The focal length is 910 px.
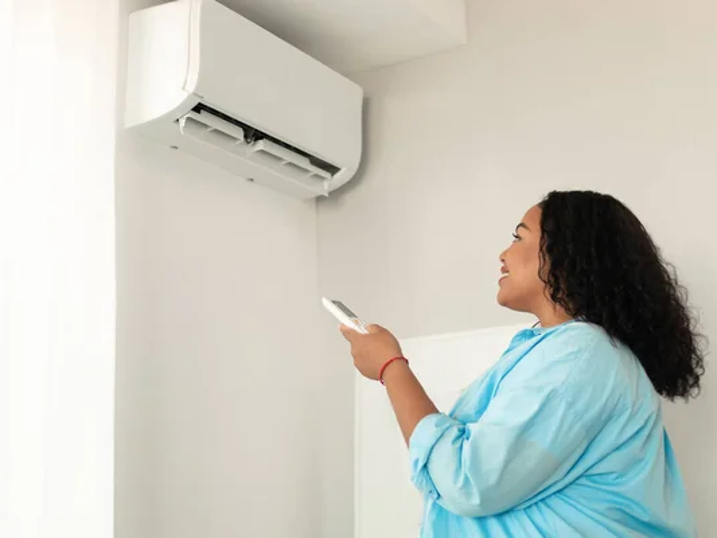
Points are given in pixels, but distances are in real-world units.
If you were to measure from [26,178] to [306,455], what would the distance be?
0.92 metres

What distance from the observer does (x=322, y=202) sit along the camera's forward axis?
219 cm

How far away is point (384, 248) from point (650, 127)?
63 cm

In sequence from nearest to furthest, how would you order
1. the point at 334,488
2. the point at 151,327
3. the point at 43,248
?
the point at 43,248
the point at 151,327
the point at 334,488

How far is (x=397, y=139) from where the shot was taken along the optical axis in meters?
2.10

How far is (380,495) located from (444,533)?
717 mm

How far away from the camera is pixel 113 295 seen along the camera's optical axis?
1493 millimetres

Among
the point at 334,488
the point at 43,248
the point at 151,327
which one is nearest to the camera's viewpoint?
the point at 43,248

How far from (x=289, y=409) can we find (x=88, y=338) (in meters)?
0.65

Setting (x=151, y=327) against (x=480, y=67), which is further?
(x=480, y=67)

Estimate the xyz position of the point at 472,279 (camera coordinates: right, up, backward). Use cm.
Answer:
(24, -2, -192)

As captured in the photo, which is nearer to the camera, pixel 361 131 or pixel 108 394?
pixel 108 394

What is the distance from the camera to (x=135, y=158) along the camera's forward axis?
1.74 meters

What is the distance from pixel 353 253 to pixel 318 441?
0.44 metres

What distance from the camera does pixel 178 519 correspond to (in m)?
1.68

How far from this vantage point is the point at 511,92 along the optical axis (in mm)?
1954

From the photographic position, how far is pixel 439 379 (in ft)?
6.21

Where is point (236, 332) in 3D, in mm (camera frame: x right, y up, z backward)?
(-254, -132, -1892)

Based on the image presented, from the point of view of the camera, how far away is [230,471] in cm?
181

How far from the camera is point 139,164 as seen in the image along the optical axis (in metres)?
1.75

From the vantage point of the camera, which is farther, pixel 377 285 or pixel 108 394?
pixel 377 285

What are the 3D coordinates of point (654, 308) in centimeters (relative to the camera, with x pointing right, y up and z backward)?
(41, -6, -127)

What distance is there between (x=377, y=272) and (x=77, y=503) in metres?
0.91
